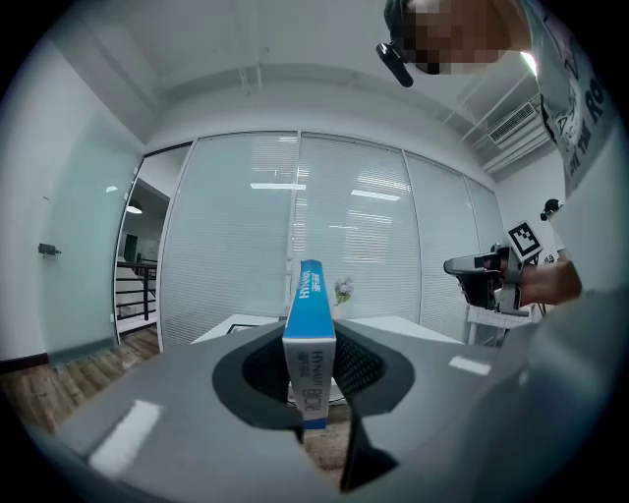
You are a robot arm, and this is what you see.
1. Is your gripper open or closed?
Your gripper is closed around a blue and white box.
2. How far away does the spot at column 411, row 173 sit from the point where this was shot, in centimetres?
123.6
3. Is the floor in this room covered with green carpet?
No, it looks like wood.
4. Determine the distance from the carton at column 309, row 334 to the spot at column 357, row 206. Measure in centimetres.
117.8
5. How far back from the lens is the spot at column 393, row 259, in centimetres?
106.9
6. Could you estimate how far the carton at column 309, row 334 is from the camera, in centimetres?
7.8
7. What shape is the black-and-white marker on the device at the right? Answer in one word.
Square
